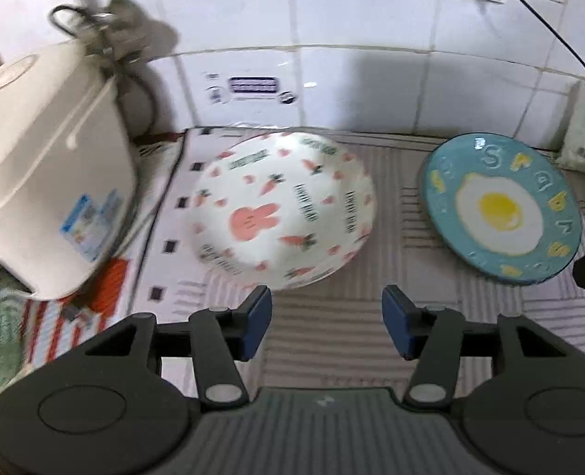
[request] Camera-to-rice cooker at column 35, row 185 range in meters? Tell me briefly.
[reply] Roughly 0.237m.
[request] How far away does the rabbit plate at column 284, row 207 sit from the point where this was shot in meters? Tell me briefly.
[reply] 0.381m.
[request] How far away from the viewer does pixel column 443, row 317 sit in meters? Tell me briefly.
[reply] Around 0.092m.
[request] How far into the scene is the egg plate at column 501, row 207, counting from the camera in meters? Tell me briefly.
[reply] That's 0.336m.
